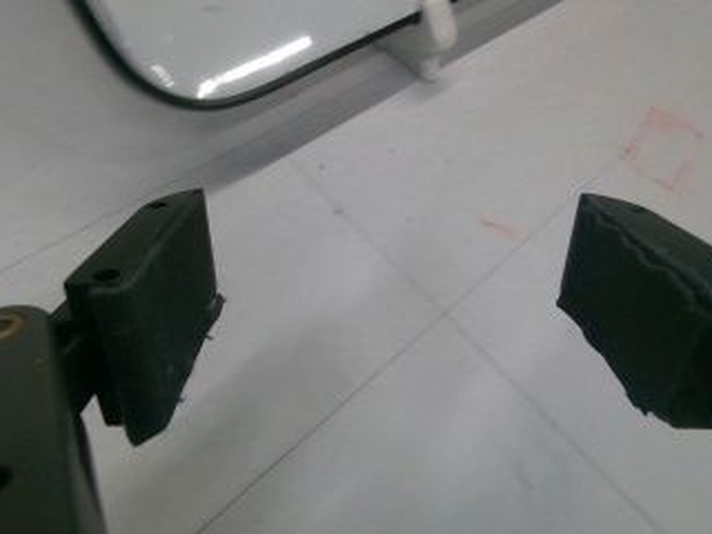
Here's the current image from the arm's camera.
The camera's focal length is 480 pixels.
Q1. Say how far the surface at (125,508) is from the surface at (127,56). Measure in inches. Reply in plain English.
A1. The distance of the surface at (125,508) from the surface at (127,56) is about 4.5 inches.

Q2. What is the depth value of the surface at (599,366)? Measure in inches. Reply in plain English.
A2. The surface at (599,366) sits 6.0 inches from the camera.

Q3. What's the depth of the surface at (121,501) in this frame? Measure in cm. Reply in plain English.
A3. The surface at (121,501) appears at a camera distance of 11.6 centimeters.

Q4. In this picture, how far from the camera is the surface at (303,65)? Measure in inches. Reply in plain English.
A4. The surface at (303,65) appears at a camera distance of 6.3 inches.

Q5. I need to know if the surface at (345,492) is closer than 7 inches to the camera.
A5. Yes

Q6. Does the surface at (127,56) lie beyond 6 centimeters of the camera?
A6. Yes

